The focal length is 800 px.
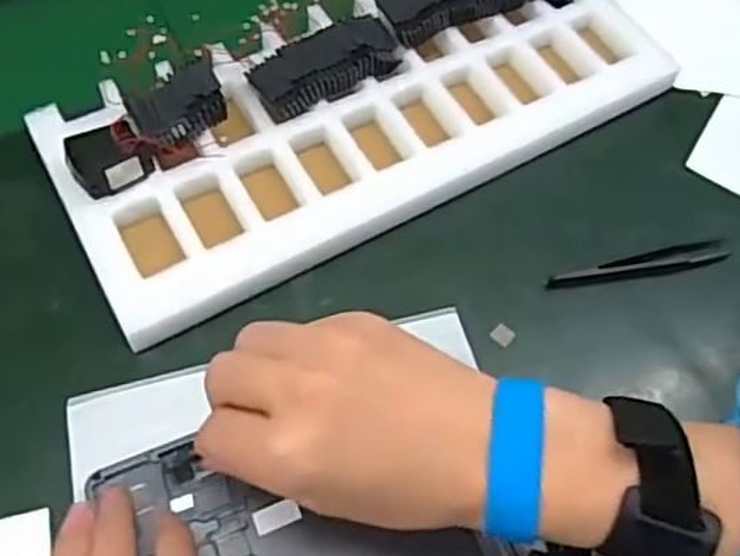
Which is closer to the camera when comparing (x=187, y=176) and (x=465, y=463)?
(x=465, y=463)

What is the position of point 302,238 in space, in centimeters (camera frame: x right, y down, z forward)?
(-3.6, -2.2, 42.4)

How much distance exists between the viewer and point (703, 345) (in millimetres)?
432

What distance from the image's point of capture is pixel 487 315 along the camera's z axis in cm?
43.4

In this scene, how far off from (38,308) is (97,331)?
3.6 cm

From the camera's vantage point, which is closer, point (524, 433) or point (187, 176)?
point (524, 433)

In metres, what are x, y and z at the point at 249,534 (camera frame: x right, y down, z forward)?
(-0.055, 0.114, 0.371)

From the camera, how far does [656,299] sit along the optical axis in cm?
44.9

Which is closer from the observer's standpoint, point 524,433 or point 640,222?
point 524,433

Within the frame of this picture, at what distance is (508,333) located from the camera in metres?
0.427

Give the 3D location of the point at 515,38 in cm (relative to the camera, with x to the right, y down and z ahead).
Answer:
(9.3, -15.5, 49.8)

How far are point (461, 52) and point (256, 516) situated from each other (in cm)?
29.7

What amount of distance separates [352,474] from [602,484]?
92 mm

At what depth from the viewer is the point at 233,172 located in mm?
435

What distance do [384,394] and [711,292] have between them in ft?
0.796

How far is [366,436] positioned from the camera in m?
0.301

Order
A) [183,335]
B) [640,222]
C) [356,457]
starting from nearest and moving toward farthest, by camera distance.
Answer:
1. [356,457]
2. [183,335]
3. [640,222]

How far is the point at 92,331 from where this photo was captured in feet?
1.347

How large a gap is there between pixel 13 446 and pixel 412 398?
0.196 metres

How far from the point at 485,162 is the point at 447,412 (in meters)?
0.184

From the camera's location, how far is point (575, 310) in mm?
441

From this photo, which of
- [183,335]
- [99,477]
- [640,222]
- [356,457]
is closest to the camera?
[356,457]

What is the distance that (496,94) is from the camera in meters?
0.485
